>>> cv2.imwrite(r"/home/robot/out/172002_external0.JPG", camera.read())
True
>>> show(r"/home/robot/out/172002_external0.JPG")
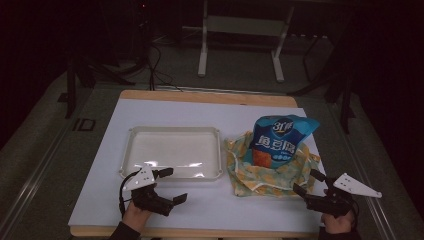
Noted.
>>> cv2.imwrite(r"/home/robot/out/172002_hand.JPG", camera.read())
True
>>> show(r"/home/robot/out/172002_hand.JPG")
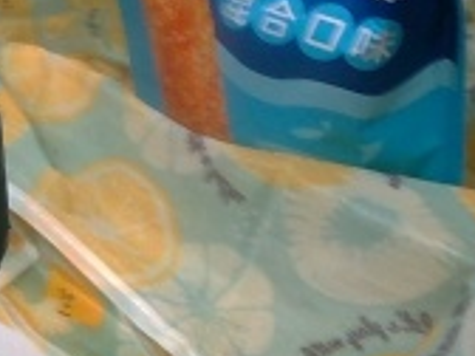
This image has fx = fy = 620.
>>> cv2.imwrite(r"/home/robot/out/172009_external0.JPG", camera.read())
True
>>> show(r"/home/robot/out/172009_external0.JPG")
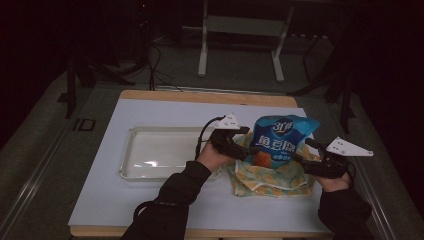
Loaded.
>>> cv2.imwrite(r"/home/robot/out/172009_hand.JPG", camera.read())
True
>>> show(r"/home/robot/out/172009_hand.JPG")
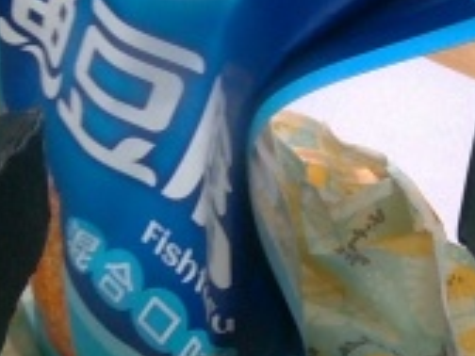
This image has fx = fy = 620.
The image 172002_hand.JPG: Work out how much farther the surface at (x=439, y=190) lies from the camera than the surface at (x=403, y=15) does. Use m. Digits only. 0.033
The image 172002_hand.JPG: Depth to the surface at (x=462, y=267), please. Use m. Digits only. 0.166
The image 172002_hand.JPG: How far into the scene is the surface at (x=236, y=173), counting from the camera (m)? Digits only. 0.181
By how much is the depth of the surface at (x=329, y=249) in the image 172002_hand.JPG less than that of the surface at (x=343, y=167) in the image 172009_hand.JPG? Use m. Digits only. 0.093
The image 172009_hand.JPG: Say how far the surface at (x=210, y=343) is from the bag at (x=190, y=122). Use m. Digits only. 0.050
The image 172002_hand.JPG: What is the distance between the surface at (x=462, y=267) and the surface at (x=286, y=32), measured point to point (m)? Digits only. 0.078
